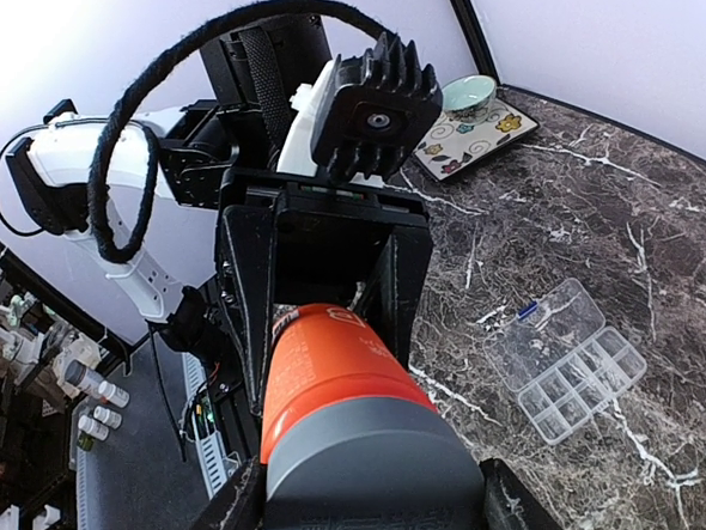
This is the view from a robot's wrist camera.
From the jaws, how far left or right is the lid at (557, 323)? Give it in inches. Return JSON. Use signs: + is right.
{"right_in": 8.1}
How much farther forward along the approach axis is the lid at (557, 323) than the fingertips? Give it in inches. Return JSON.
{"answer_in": 11.8}
